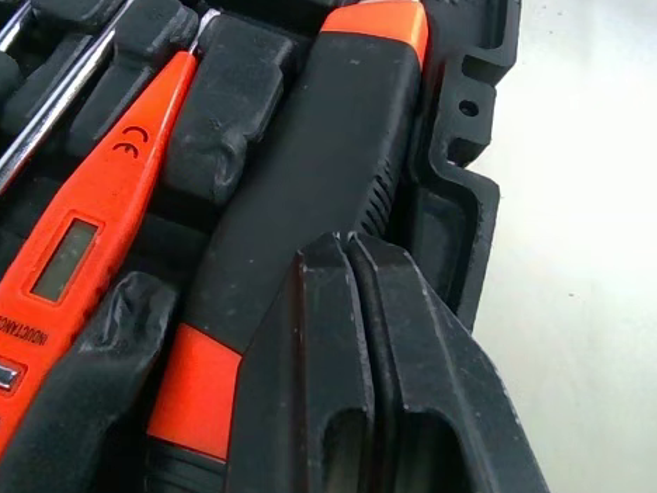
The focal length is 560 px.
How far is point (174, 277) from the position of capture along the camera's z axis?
4.32 inches

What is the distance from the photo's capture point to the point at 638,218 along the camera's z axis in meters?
0.156

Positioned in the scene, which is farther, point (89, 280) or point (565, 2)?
point (565, 2)

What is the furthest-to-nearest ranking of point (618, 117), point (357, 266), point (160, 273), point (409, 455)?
1. point (618, 117)
2. point (160, 273)
3. point (357, 266)
4. point (409, 455)

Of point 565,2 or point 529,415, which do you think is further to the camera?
point 565,2

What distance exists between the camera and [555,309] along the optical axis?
137mm

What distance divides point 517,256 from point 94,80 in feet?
0.361

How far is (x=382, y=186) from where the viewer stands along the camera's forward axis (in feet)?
0.378

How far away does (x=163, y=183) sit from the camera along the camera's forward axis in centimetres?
11.3

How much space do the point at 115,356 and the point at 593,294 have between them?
0.113 m

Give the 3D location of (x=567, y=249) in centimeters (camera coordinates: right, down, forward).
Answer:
(6.1, 0.1, 14.6)

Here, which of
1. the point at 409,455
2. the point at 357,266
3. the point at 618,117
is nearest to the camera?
the point at 409,455

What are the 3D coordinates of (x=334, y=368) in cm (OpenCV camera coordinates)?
(0.1, 1.3, 6.1)

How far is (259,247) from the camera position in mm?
104

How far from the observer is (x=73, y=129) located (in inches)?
4.50

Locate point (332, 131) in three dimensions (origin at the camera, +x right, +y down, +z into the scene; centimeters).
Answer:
(0.1, -2.5, 11.9)

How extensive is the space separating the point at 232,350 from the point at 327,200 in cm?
3.5

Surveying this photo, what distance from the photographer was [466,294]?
10.6 centimetres

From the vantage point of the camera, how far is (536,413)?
12.4 centimetres

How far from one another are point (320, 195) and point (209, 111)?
0.032 metres

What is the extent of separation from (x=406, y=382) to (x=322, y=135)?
0.070 m

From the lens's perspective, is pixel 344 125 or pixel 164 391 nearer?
pixel 164 391
